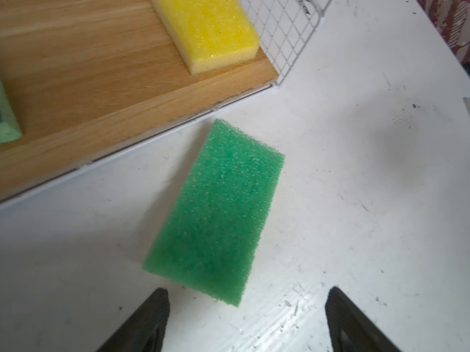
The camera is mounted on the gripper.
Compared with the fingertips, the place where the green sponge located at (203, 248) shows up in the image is higher.
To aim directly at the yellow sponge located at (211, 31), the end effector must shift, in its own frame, up.
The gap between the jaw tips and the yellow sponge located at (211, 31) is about 19 cm.
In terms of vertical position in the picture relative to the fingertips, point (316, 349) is further down.
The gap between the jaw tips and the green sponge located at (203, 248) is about 6 cm.
